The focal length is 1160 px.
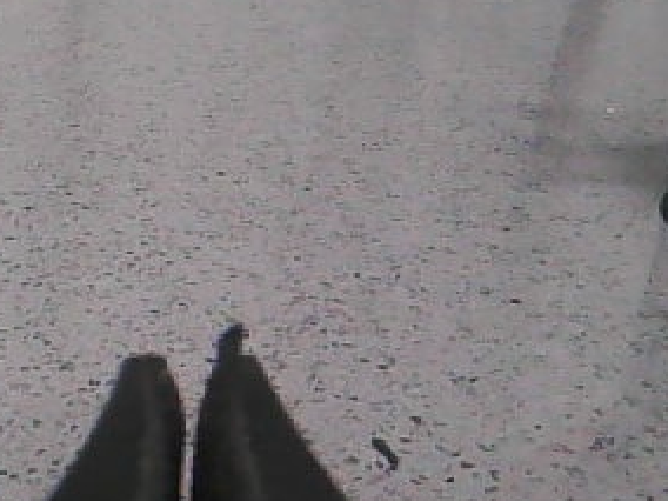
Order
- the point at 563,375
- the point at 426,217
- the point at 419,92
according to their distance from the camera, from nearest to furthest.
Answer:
the point at 563,375
the point at 426,217
the point at 419,92

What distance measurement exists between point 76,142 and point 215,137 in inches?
2.10

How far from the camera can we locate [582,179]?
441 millimetres

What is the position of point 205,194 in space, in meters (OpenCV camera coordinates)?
(-0.043, -0.019, 0.394)

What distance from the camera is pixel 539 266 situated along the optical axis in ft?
1.23

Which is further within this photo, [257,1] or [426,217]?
[257,1]

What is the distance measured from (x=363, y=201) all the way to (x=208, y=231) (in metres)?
0.06

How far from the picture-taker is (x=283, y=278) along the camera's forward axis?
347mm

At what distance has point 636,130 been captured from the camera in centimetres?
49.4

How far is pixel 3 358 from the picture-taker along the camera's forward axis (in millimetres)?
294

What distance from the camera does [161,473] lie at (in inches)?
3.52

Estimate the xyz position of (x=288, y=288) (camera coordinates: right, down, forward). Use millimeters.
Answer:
(-13, 11, 344)

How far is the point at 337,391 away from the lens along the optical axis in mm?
300

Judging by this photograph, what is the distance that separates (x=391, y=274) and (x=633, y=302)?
0.07 meters

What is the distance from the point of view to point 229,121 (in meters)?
0.46

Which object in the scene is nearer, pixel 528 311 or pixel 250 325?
pixel 250 325

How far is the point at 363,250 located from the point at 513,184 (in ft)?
0.28

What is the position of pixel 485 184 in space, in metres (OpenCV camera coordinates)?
(0.054, -0.024, 0.428)

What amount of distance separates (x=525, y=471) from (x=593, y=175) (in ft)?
0.62

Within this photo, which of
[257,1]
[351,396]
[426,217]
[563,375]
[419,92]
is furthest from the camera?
[257,1]

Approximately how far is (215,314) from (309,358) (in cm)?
3.2

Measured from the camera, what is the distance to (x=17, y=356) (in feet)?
0.97

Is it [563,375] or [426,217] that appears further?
[426,217]
